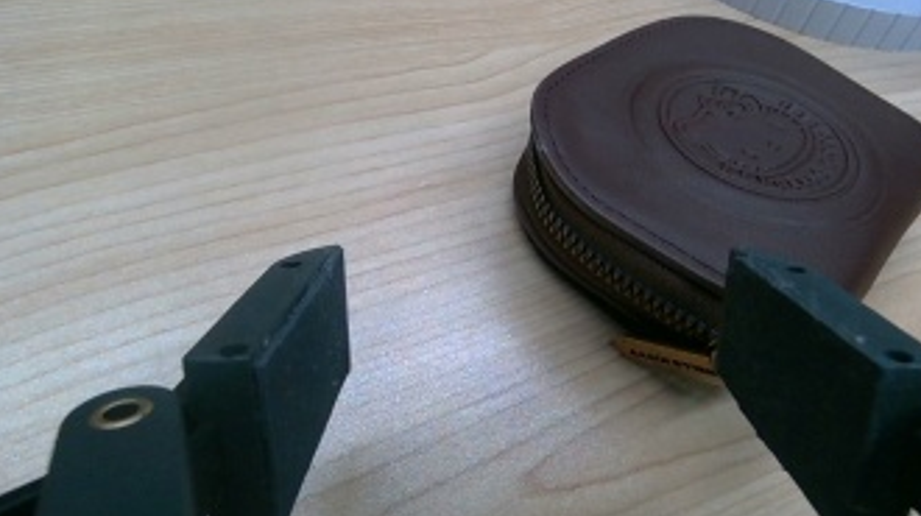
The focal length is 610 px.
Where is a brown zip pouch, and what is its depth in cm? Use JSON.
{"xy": [713, 146], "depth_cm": 14.0}
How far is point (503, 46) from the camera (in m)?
0.20
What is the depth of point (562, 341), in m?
0.14
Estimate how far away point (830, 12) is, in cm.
22.8
